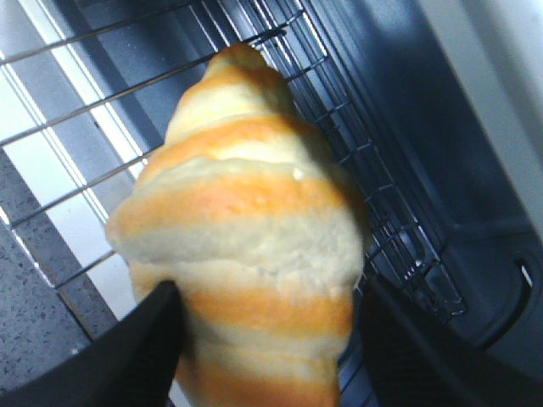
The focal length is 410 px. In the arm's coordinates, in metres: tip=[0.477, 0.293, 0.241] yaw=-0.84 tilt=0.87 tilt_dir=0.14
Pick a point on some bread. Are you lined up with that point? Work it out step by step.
Bread: pixel (242, 212)
Going straight down, the gripper lands at: (277, 307)
Error right in the image ≈ -0.020 m
Error up in the image ≈ 0.022 m
Image right, in the arm's axes = (cos(yaw), sin(yaw)) = (cos(-0.84), sin(-0.84)) = (0.667, -0.745)
Image up, in the arm's axes = (-sin(yaw), cos(yaw)) = (0.745, 0.667)
Move = error right · image right + error up · image up = -0.020 · (0.667, -0.745) + 0.022 · (0.745, 0.667) = (0.003, 0.030) m
Target = tip + move = (0.477, 0.293) + (0.003, 0.030) = (0.480, 0.323) m
Length of the move = √(0.003² + 0.030²) = 0.030 m
Lined up (within 0.02 m)? 0.030 ≥ 0.02, so no
